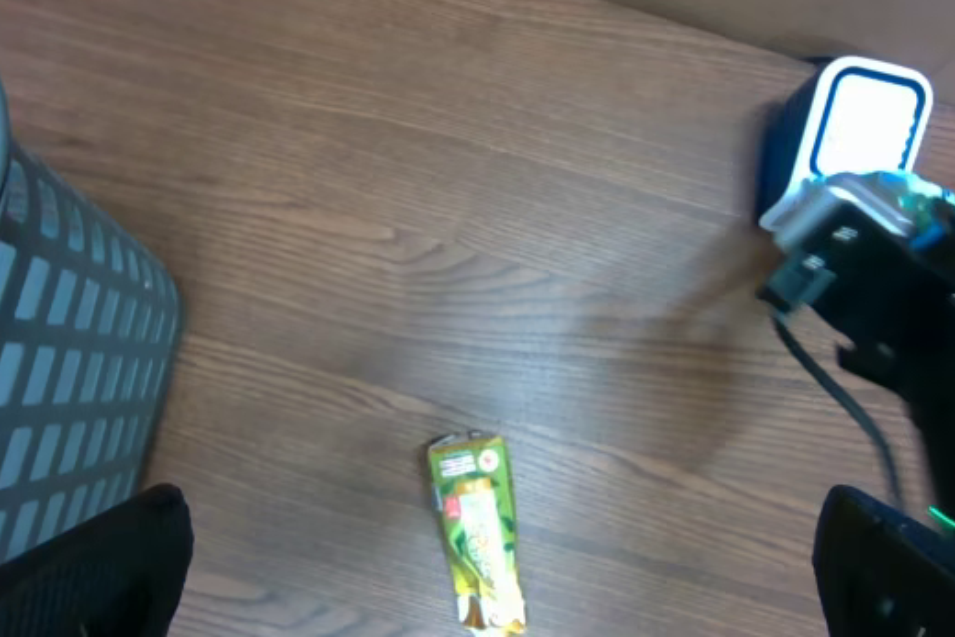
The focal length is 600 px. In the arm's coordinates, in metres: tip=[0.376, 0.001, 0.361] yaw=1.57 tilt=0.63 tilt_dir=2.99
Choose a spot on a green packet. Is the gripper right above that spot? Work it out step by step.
Green packet: pixel (467, 454)
Where the gripper would land: (439, 433)
Offset right in the picture ≈ 0.019 m
Offset up in the picture ≈ -0.013 m
Picture right, in the arm's axes = (cos(yaw), sin(yaw)) = (cos(1.57), sin(1.57)) = (0.001, 1.000)
Picture up, in the arm's axes = (-sin(yaw), cos(yaw)) = (-1.000, 0.001)
Move = offset right * picture right + offset up * picture up = 0.019 * (0.001, 1.000) + (-0.013) * (-1.000, 0.001) = (0.013, 0.019) m
New position = tip + move = (0.376, 0.001) + (0.013, 0.019) = (0.389, 0.020) m
Length of the move = sqrt(0.013^2 + 0.019^2) = 0.023 m
Lined up (within 0.02 m)? 0.023 >= 0.02, so no
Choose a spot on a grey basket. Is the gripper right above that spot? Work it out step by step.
Grey basket: pixel (39, 296)
Where the gripper would land: (439, 433)
Offset right in the picture ≈ -0.174 m
Offset up in the picture ≈ 0.062 m
Picture right, in the arm's axes = (cos(yaw), sin(yaw)) = (cos(1.57), sin(1.57)) = (0.001, 1.000)
Picture up, in the arm's axes = (-sin(yaw), cos(yaw)) = (-1.000, 0.001)
Move = offset right * picture right + offset up * picture up = -0.174 * (0.001, 1.000) + 0.062 * (-1.000, 0.001) = (-0.062, -0.174) m
New position = tip + move = (0.376, 0.001) + (-0.062, -0.174) = (0.314, -0.173) m
Length of the move = sqrt((-0.062)^2 + (-0.174)^2) = 0.185 m
Lined up (within 0.02 m)? 0.185 >= 0.02, so no
